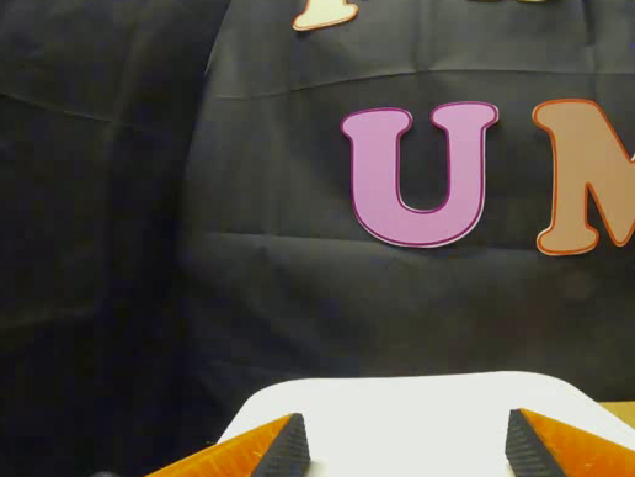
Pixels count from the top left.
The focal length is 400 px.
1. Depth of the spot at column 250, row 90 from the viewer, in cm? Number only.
85.6
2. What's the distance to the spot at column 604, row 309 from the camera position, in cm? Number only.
54.5
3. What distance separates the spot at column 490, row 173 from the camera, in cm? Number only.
60.0
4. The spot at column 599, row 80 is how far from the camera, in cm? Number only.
48.7
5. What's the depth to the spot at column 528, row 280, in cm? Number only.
60.2
